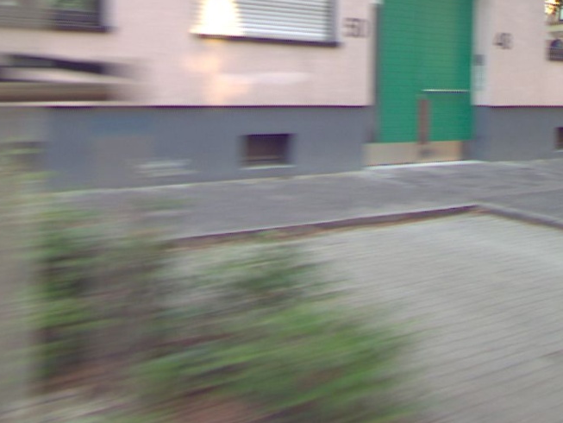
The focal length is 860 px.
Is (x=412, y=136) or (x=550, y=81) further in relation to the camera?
(x=550, y=81)

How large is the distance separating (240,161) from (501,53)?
16.3 feet

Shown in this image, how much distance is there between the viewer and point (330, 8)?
10.9 m

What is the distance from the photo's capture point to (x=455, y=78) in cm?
1270

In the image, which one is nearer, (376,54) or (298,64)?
(298,64)

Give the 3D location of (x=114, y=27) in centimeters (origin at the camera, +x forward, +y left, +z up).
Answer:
(882, 173, 183)

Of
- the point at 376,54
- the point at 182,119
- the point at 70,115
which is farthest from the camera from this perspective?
the point at 376,54

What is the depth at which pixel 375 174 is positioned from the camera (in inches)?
426

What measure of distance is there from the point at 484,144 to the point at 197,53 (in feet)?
17.5

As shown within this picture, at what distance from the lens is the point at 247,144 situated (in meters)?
10.5

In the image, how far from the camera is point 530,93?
523 inches

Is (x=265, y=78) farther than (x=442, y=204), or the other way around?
(x=265, y=78)

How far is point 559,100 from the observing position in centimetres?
1383

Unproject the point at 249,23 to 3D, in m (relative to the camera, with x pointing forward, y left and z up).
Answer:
(10.15, 0.39, 2.16)

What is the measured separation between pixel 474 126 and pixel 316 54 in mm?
3535

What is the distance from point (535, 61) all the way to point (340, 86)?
412cm

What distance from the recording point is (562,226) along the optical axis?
27.7 ft

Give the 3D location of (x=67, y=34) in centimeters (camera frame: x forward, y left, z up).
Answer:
(860, 216, 172)

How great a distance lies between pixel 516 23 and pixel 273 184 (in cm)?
549

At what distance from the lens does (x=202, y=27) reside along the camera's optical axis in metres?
9.73

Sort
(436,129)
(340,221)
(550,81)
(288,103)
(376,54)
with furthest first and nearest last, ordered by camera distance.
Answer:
(550,81) → (436,129) → (376,54) → (288,103) → (340,221)

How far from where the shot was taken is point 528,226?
8.41 metres

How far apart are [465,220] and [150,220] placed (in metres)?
3.19
